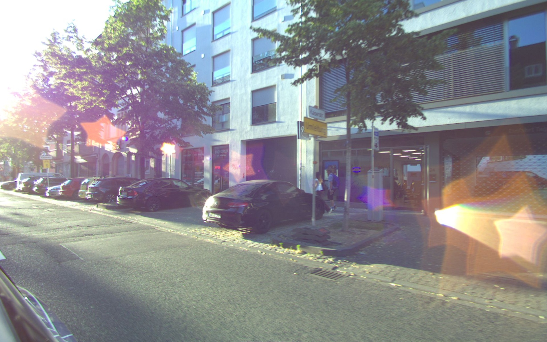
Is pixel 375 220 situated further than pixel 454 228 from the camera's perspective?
Yes

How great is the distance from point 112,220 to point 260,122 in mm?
9075

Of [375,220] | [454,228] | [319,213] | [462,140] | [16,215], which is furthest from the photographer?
[462,140]

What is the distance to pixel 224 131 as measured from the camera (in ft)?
59.0

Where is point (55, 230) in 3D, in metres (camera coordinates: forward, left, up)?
(7.94, 5.98, -1.64)

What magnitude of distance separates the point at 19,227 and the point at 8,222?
1302 mm

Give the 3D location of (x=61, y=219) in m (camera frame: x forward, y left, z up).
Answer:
(10.29, 7.50, -1.73)

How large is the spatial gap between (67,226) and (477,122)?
44.3 feet

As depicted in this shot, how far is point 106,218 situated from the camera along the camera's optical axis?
35.0 ft

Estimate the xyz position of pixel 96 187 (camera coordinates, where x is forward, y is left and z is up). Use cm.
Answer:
(1502, 912, -92)

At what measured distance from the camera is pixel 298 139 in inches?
561

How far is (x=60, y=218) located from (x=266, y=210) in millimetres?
8142

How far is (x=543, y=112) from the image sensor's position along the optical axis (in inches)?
330

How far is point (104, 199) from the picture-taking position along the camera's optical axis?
15.0 m

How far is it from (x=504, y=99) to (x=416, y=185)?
14.0 meters

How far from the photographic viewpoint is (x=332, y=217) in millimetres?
10270

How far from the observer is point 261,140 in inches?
654

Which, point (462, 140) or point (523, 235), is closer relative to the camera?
point (523, 235)

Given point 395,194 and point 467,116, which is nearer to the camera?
point 467,116

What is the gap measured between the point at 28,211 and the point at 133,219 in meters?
5.80

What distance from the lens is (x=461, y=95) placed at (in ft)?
33.0

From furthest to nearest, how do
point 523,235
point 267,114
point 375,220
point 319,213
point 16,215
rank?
point 267,114, point 16,215, point 319,213, point 375,220, point 523,235

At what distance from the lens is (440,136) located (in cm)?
1065
